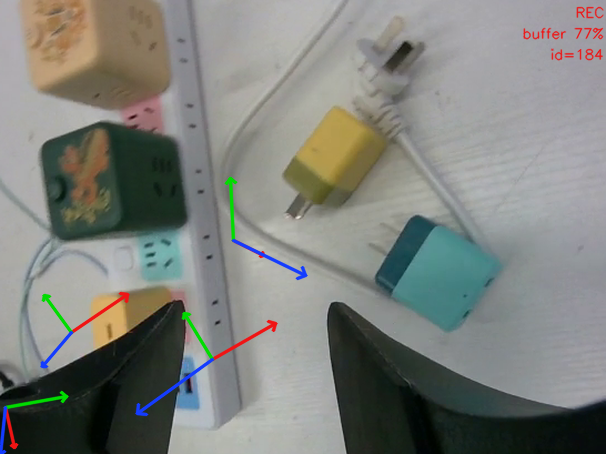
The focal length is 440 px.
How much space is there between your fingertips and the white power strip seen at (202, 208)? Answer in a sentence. It measures 13.6 cm.
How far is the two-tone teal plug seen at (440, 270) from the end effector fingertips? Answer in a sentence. It's 10.1 cm.
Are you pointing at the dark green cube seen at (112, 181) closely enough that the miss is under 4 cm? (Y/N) N.
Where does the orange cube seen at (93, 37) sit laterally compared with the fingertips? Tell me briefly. Probably 8.0 cm to the left.
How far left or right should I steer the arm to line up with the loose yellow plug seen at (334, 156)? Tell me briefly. Around 3.8 cm to the right.
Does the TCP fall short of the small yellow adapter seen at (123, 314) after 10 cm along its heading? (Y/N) N.
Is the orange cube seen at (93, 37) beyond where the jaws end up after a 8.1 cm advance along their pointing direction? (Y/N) Y.
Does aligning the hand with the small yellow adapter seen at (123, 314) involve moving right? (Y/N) N.
